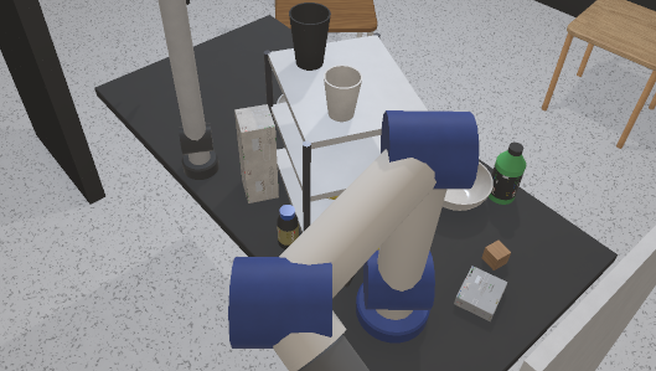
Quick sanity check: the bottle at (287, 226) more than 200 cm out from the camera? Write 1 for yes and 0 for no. 0
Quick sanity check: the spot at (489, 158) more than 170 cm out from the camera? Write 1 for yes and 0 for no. 1
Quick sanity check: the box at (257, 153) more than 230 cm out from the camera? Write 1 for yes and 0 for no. 0
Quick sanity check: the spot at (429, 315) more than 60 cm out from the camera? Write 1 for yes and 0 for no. 1
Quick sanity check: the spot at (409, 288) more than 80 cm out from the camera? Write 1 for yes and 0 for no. 1
